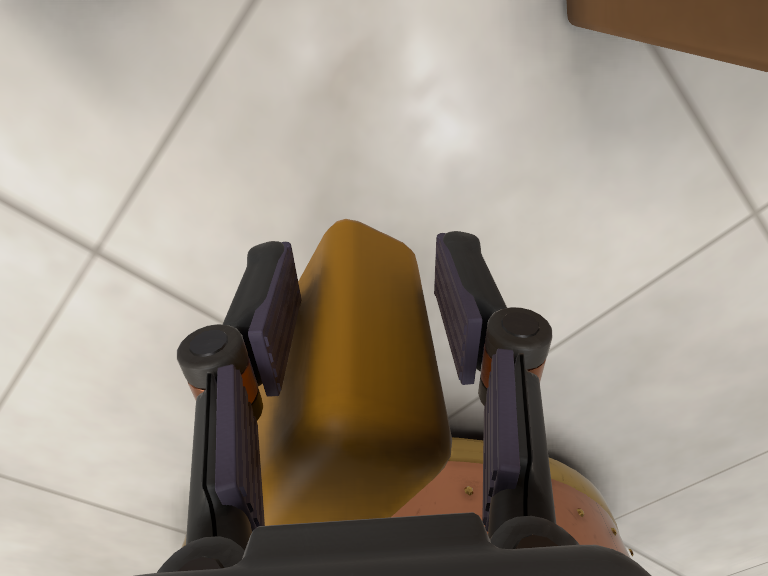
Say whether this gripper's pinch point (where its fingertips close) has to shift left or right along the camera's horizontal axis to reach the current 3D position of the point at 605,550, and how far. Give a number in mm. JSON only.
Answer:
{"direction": "right", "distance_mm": 32}

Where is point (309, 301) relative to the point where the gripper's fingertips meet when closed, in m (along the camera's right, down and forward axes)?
(-0.018, 0.003, 0.002)

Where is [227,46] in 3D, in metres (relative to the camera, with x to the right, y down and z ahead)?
(-0.089, -0.138, 0.247)

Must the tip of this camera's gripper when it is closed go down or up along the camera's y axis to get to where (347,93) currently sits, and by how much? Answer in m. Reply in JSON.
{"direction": "up", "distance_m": 0.120}

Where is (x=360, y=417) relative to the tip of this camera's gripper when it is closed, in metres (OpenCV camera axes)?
(0.000, 0.027, -0.042)

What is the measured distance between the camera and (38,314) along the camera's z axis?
35.1 centimetres

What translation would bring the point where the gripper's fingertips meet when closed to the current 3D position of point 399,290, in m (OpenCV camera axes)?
(0.010, 0.000, 0.004)

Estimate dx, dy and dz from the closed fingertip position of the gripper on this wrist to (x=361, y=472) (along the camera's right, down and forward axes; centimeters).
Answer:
(0.0, 4.1, -3.8)

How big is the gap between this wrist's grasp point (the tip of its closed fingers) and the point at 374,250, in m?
0.021

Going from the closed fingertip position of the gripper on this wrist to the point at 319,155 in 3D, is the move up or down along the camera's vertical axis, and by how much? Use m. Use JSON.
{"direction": "up", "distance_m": 0.088}

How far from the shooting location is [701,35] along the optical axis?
0.146m

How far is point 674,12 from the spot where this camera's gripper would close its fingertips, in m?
0.151

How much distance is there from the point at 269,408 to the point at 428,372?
5.0 cm

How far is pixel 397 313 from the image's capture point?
13.0cm

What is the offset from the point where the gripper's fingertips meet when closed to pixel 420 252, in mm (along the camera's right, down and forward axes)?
(34, -28, 197)

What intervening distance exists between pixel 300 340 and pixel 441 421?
0.048 m

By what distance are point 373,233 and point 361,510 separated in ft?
0.305

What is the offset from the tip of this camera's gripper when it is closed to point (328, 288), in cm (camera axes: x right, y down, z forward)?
(-1.1, -0.1, -0.7)

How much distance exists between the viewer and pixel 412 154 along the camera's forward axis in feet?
0.946

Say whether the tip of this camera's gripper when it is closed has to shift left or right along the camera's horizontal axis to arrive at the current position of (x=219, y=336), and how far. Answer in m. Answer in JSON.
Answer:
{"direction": "left", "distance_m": 0.033}
